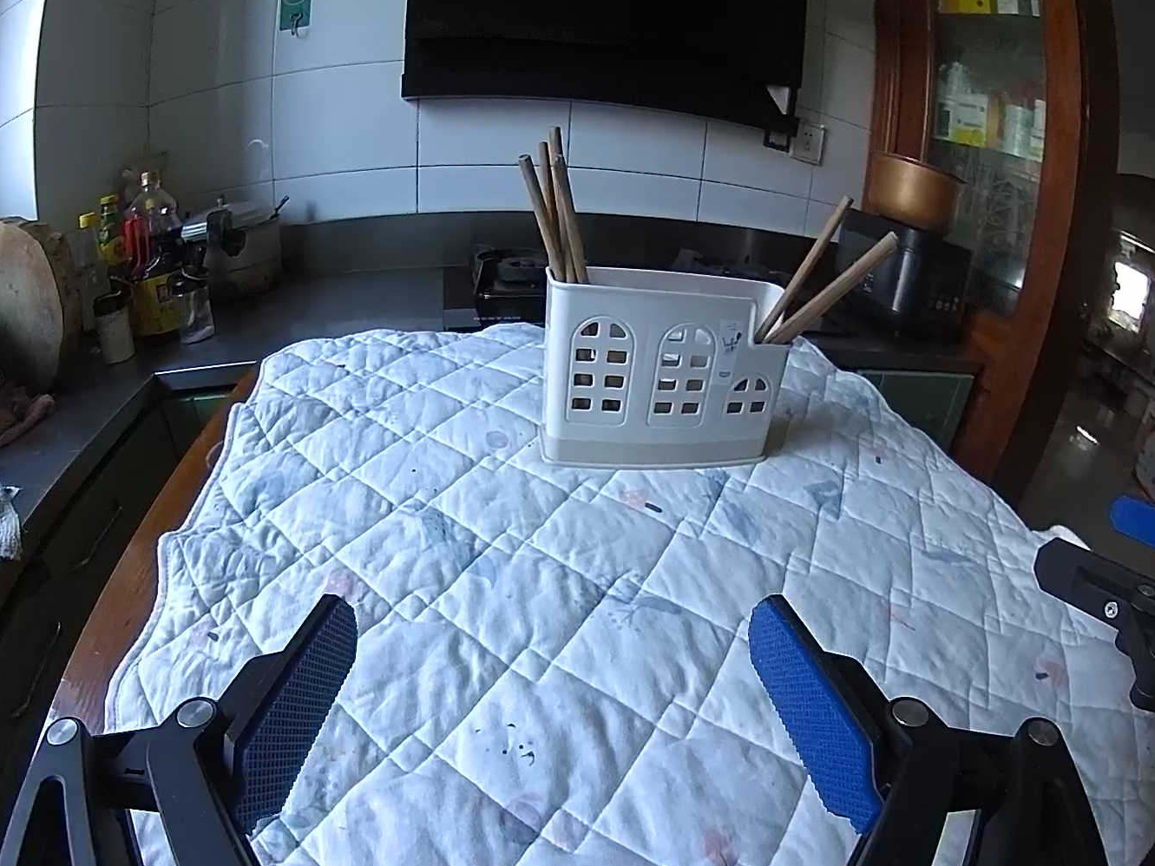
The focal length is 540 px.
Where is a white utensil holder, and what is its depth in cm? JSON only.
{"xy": [659, 377], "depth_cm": 38.0}
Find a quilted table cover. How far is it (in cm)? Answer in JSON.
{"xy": [554, 799], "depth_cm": 19.4}
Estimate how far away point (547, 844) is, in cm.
17.5
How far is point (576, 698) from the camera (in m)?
0.239
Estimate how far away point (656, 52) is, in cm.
86.9
